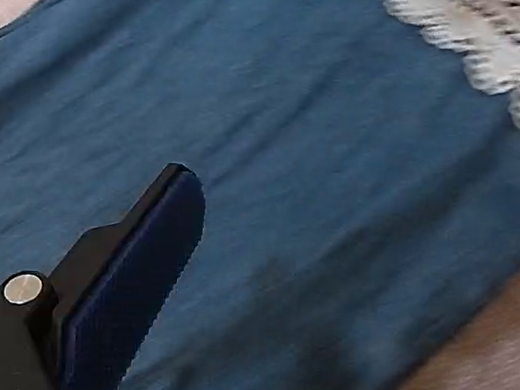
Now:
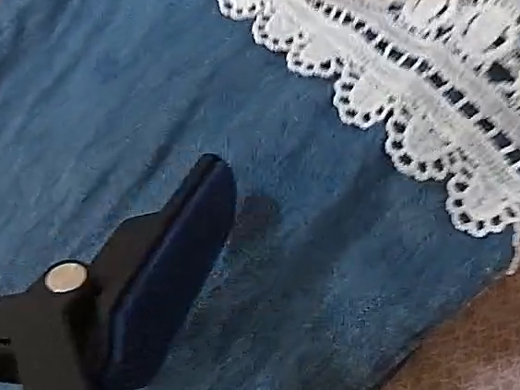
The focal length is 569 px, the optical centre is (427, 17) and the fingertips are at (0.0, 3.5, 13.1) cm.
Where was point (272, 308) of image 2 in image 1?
[404, 236]
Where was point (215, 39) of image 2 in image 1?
[359, 9]
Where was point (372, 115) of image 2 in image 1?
[498, 85]
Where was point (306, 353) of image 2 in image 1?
[426, 278]
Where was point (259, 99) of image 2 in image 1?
[399, 64]
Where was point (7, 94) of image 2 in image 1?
[130, 37]
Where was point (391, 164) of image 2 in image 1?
[512, 124]
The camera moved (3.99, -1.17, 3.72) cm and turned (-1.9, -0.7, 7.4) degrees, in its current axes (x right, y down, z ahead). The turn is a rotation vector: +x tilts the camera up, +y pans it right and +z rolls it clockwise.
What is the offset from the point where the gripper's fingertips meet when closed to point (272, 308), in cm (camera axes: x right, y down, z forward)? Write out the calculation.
In image 1: (404, 236)
Lens distortion: too large to triangulate
Depth ~ 12.1 cm
Right of the camera ~ -3.8 cm
Down from the camera ~ 7.0 cm
Offset = (right, down, depth) - fingertips = (-3.8, 7.0, 12.1) - (0.0, 3.5, 13.1) = (-3.8, 3.5, -1.0) cm
Would the fingertips close on that exact spot? no
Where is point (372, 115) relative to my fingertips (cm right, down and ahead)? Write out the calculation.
In image 1: (498, 85)
Lens distortion: small
Corrected for the turn = (498, 85) rotated by (1.9, 0.7, -7.4) degrees = (512, 56)
Disparity in x = 512 - 372 = 140 px
Pixels from centre = 512 - 427 = 85 px
Depth = (focal length * move right - pixels from centre * move ahead) / disparity = (569 * 3.99 - 85 * 3.72) / 140 = (2270.31 - 316.2) / 140 = 1954.11 / 140 = 14.0 cm
Right of the camera = (x - centre x) * depth / focal length = (372 - 427) * 14.0 / 569 = -1.4 cm
Down from the camera = (y - centre y) * depth / focal length = (115 - 17) * 14.0 / 569 = 2.4 cm
Offset = (right, down, depth) - fingertips = (-1.4, 2.4, 14.0) - (0.0, 3.5, 13.1) = (-1.4, -1.1, 0.9) cm
Would the fingertips close on that exact spot? maybe
